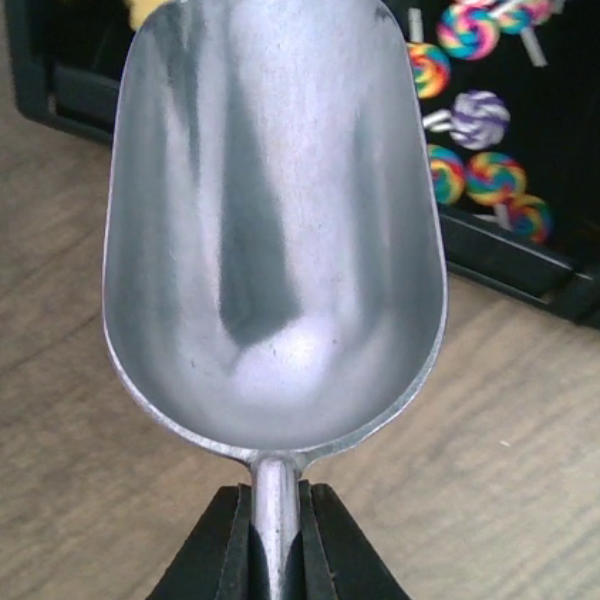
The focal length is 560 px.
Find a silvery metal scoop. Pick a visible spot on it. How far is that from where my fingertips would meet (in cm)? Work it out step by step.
Where the fingertips would meet: at (276, 517), depth ≈ 9.5 cm
Silvery metal scoop: at (275, 296), depth ≈ 10.6 cm
Ahead = object depth − fingertip depth = 10.6 − 9.5 = 1.1 cm
Right of the fingertips ≈ 0.0 cm
Down from the fingertips ≈ -3.8 cm
Total distance = √(ahead² + right² + down²) = √(1.1² + 0.0² + (-3.8)²) = 4.0 cm
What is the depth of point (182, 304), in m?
0.106
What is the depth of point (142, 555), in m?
0.248
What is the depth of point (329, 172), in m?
0.108
